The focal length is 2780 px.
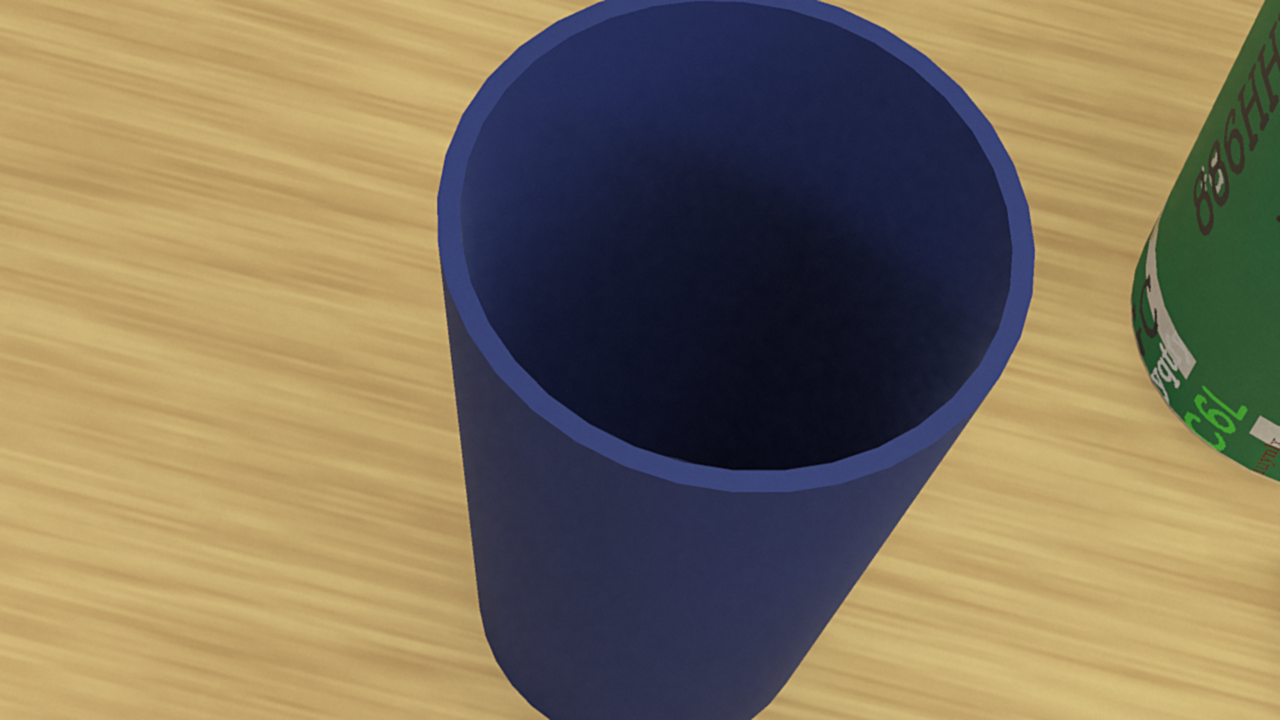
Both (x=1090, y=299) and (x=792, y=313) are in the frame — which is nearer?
(x=792, y=313)

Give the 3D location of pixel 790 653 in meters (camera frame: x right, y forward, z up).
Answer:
(0.023, 0.415, -0.044)

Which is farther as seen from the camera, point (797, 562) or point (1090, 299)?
point (1090, 299)

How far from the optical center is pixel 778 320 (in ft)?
1.405

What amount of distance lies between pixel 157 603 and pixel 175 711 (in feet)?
0.062

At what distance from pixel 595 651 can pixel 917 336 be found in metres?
0.065

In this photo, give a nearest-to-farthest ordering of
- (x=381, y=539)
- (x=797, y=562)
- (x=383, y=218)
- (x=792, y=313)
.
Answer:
(x=797, y=562)
(x=792, y=313)
(x=381, y=539)
(x=383, y=218)

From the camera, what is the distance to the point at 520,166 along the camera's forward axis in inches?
15.09

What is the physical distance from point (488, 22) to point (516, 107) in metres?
0.143

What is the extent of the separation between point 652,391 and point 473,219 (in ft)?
0.282

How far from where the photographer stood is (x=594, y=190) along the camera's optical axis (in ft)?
1.322

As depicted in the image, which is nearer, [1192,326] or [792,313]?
[792,313]

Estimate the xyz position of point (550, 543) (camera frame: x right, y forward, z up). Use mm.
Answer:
(-12, 377, -25)

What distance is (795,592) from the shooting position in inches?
15.00

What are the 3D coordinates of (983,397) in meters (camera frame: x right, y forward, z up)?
(0.043, 0.350, -0.005)

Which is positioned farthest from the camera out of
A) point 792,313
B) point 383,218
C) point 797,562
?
point 383,218

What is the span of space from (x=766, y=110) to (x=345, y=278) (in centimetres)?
11.3

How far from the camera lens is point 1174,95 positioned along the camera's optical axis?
20.47 inches

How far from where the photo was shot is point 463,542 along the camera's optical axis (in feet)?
1.503

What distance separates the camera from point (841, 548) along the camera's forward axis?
1.213ft

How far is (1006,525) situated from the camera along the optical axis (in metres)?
0.470

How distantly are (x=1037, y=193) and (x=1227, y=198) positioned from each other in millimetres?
69

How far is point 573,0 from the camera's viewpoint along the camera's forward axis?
0.516m
